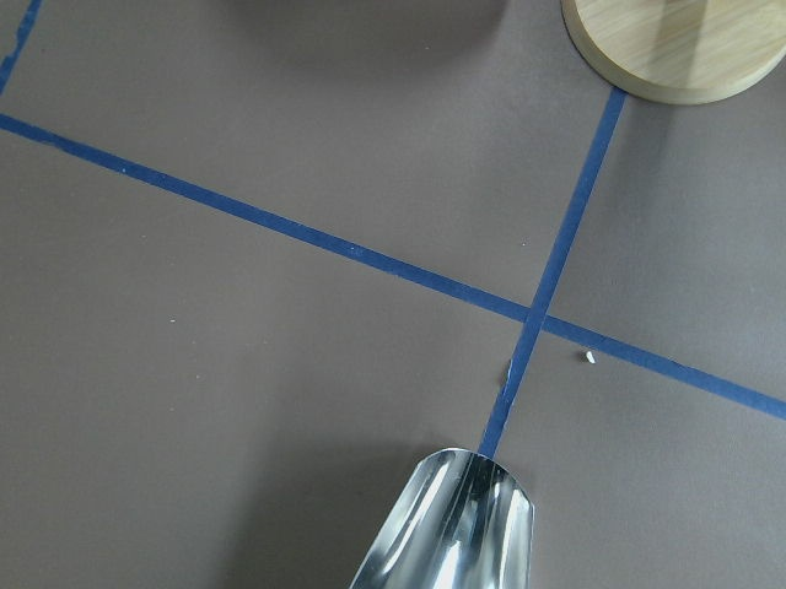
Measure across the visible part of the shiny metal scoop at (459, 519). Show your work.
Real span ≈ 8.6 cm
Edge pixels: (387, 519), (532, 519)
Apparent span = 532 − 387 = 145 px
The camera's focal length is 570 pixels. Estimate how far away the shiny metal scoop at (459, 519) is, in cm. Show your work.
Distance = focal length × real span ÷ apparent span = 570 × 8.6 ÷ 145 = 33.8 cm
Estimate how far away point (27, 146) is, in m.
0.388
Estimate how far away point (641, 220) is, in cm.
35.4
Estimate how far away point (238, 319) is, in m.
0.364
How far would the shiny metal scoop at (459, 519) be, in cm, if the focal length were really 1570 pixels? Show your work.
Distance = focal length × real span ÷ apparent span = 1570 × 8.6 ÷ 145 = 93.1 cm
